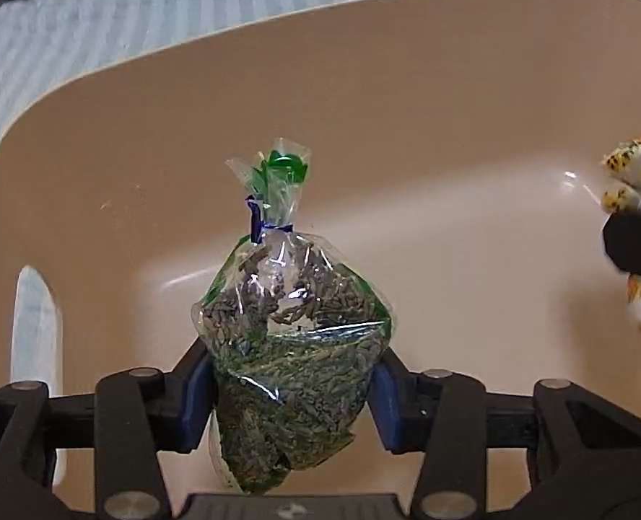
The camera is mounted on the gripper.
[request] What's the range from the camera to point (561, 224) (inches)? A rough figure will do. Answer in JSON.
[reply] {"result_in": 11}
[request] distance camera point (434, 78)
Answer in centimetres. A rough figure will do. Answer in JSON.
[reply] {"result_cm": 24}
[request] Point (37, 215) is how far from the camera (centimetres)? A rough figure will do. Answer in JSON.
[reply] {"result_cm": 18}
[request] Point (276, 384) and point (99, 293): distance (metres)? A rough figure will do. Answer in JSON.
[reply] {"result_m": 0.13}
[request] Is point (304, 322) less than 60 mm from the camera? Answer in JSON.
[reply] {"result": false}
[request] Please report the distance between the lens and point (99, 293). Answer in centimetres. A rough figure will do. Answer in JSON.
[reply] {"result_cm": 22}
